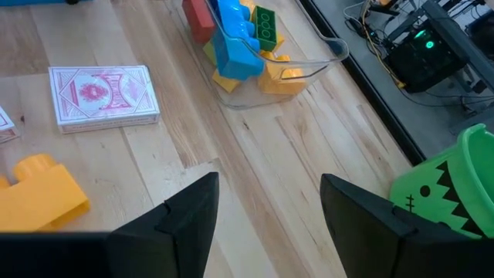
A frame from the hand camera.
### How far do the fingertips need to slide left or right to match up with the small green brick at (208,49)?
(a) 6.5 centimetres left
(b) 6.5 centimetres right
(a) 6.5 centimetres left

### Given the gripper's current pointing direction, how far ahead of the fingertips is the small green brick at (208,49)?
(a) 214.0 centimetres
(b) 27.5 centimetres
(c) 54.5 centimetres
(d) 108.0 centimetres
(b) 27.5 centimetres

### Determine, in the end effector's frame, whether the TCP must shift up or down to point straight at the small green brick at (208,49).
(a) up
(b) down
(a) up

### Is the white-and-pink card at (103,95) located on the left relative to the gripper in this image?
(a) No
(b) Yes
(b) Yes

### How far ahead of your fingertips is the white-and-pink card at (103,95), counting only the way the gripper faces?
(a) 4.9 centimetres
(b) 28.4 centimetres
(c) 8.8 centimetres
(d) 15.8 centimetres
(d) 15.8 centimetres

